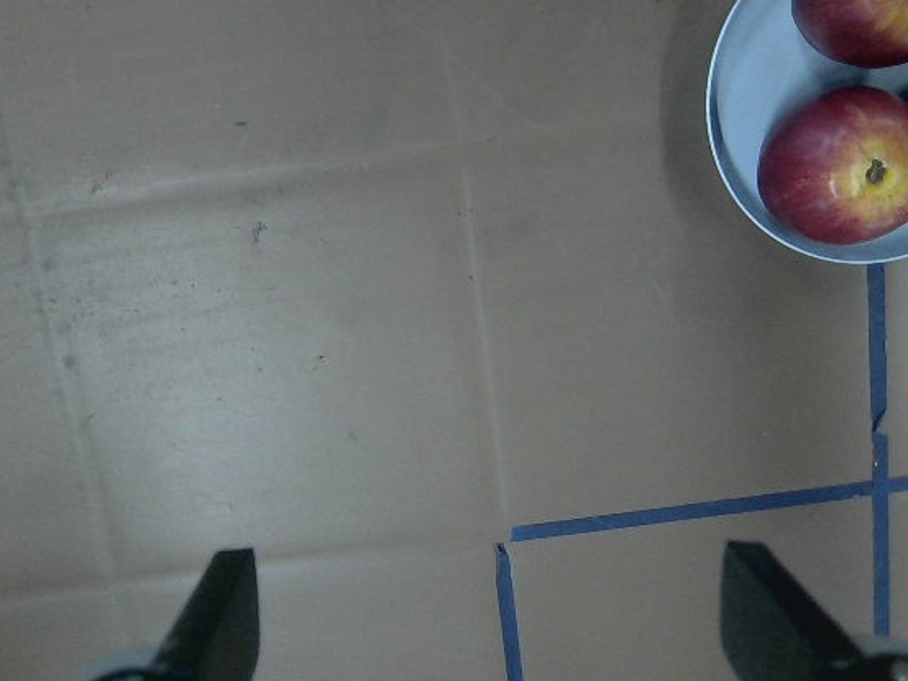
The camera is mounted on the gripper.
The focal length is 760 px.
Say whether the arm needs to shift left or right to align with the apple at 846,166.
Right, I think.
Given the wrist camera frame, should the end effector be moved up or down to point directly at the apple at 846,166?
Up, as the camera sees it.
After a 300mm push forward along its pointing axis, is the end effector still shy of the apple at 846,166? Answer yes or no.
no
